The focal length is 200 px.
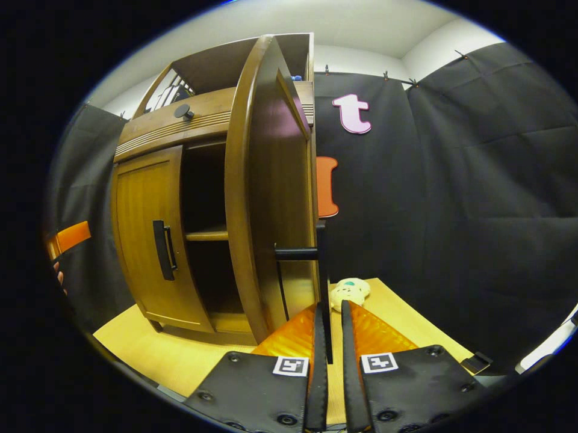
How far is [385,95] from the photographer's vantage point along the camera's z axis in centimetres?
88.6

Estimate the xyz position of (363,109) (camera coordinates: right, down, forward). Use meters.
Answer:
(0.402, -0.726, 0.903)

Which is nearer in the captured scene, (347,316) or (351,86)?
(347,316)

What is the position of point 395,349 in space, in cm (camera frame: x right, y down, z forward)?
(4.6, 7.2, 5.9)

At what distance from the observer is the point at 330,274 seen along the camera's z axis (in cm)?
99.0

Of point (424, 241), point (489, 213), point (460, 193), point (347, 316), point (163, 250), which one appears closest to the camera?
point (347, 316)

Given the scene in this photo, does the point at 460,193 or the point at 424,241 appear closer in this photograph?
the point at 460,193

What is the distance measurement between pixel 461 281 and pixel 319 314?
970 mm

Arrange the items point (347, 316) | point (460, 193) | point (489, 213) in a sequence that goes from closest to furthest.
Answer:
point (347, 316) < point (489, 213) < point (460, 193)

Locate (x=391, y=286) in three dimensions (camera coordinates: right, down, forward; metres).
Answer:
(0.566, 0.460, 0.915)

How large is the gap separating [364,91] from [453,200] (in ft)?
3.027

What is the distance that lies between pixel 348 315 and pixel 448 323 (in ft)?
3.518

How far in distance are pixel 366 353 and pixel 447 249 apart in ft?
3.272

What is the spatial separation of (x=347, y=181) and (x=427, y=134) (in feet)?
1.997

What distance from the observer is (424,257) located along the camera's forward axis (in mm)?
849

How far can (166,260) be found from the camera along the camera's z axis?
36.2 centimetres

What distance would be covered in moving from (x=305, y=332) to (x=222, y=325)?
0.515 metres

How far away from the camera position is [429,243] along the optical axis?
32.22 inches

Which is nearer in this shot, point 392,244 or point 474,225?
point 474,225

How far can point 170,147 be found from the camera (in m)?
0.381

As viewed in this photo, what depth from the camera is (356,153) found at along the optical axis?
927mm

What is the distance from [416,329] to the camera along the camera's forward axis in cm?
40.5

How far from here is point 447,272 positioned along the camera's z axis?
2.250 feet
